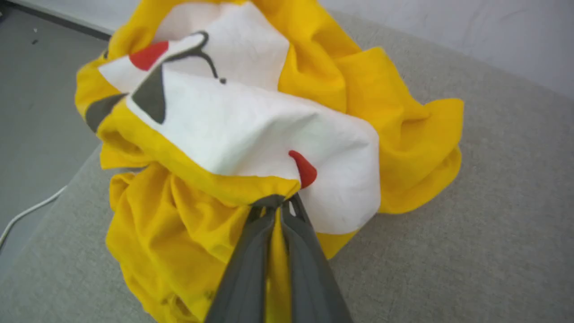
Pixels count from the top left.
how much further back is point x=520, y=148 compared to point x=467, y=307 That's about 58 millimeters.
